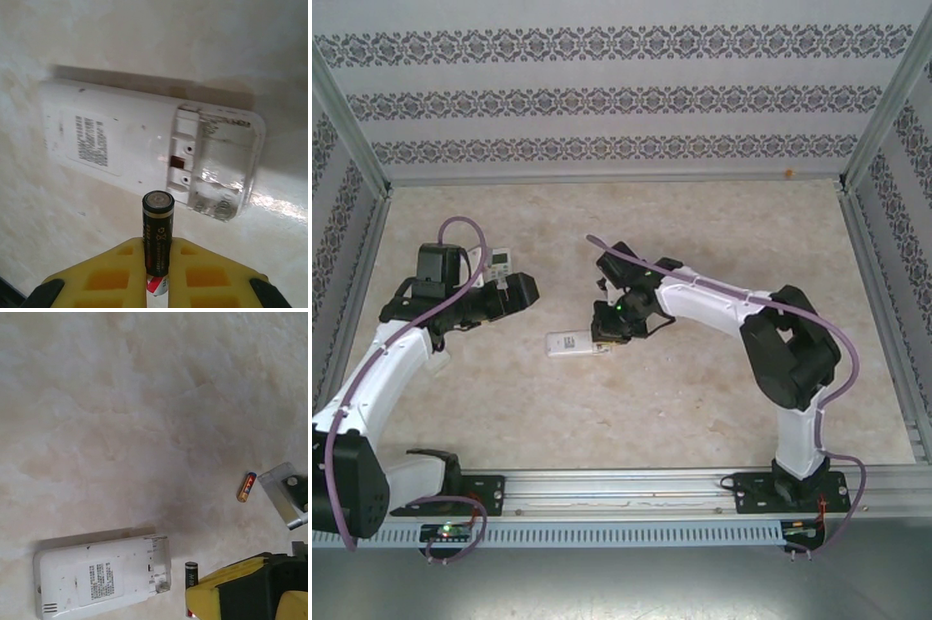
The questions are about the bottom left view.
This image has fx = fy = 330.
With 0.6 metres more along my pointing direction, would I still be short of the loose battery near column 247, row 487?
no

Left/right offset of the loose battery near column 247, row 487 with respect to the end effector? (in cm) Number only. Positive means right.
+16

